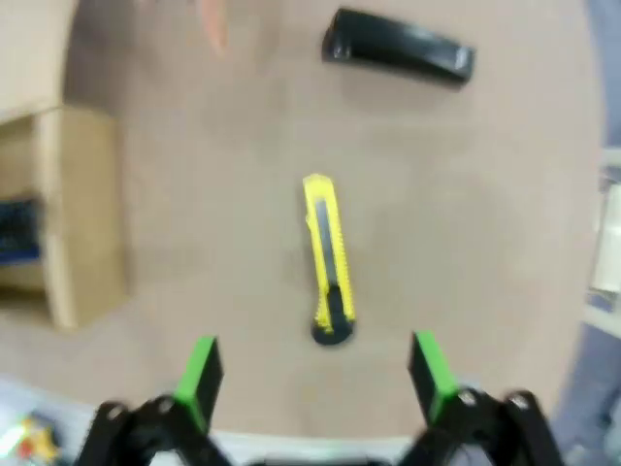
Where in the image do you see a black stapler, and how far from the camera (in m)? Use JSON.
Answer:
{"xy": [397, 49], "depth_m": 0.219}

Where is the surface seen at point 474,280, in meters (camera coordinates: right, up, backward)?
(0.146, -0.036, -0.288)

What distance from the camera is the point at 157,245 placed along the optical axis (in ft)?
0.973

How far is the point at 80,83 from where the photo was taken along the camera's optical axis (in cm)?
27.4

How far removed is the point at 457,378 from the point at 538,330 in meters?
0.097

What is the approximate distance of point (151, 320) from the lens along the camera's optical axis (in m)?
0.310

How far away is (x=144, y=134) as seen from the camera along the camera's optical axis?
0.280m

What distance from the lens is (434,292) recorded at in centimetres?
29.2

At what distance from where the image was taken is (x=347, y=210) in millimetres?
283

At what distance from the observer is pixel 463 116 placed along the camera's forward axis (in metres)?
0.264

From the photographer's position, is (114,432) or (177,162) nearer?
(114,432)

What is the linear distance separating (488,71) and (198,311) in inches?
13.29

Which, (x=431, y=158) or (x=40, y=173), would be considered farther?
(x=431, y=158)

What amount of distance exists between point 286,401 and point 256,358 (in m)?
0.055

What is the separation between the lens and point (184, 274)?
0.300 m

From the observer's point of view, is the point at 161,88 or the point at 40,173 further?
the point at 161,88

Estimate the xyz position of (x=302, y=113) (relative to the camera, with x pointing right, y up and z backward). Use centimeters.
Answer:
(-0.7, 10.2, -27.1)

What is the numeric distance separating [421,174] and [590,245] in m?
0.202
